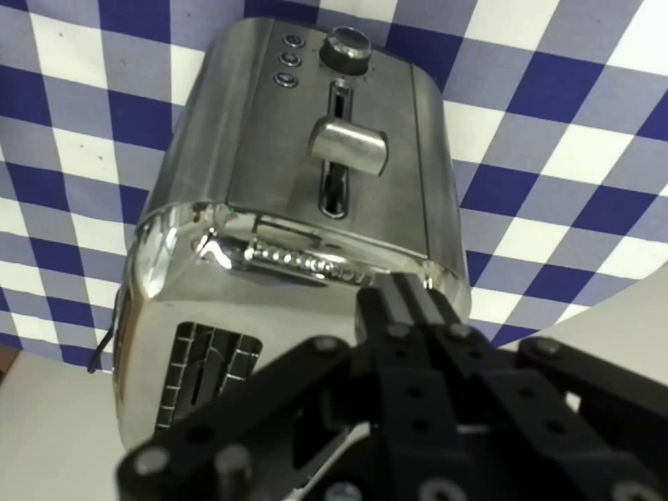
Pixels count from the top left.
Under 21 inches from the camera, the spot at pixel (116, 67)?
Yes
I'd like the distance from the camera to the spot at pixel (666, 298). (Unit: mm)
657 millimeters
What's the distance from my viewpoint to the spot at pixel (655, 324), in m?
0.638 meters
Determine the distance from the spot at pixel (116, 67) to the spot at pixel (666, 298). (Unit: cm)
66.6 centimeters
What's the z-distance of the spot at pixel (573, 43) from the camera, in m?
0.308 meters
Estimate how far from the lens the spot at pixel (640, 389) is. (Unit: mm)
113 millimeters
